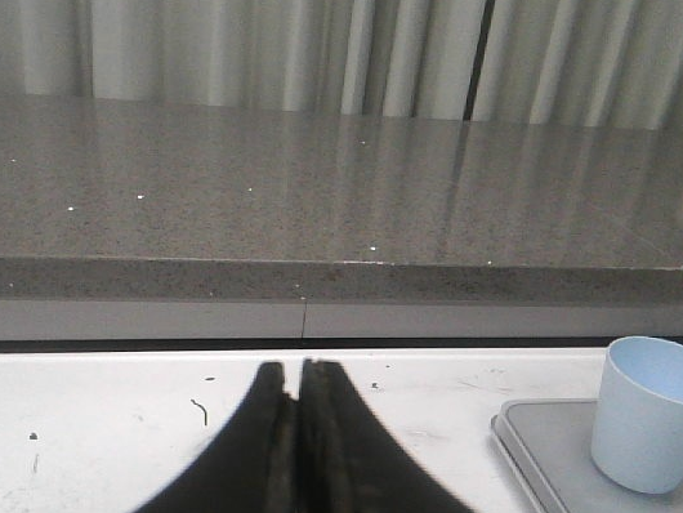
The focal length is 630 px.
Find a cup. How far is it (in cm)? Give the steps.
Location: (654, 427)
Opposite edges: (643, 491), (669, 342)
Apparent size = √((669 - 643)² + (491 - 342)²) = 151 px
True size ≈ 10.0 cm
Depth = focal length × true size / apparent size = 630 × 10.0 / 151 = 41.7 cm
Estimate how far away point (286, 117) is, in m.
1.11
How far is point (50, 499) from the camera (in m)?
0.43
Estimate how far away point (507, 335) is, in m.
0.65
